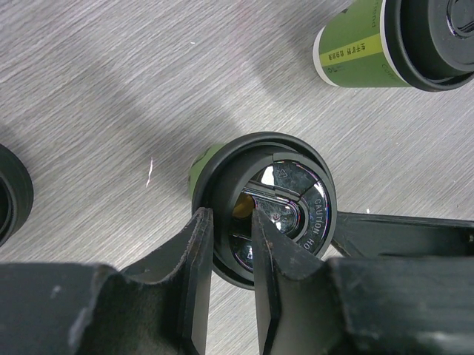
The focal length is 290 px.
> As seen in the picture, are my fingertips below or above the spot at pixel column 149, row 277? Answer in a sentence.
The fingertips appear above the spot at pixel column 149, row 277 in the picture.
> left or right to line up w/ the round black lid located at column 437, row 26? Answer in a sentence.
Aligning the TCP with the round black lid located at column 437, row 26 requires a shift to the right.
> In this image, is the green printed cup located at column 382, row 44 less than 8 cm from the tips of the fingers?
No
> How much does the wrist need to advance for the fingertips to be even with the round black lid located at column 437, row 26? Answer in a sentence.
The approach-axis offset between the TCP and the round black lid located at column 437, row 26 is 8.6 cm.
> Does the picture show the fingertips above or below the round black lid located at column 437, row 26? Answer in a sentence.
In the picture, the fingertips are below the round black lid located at column 437, row 26.
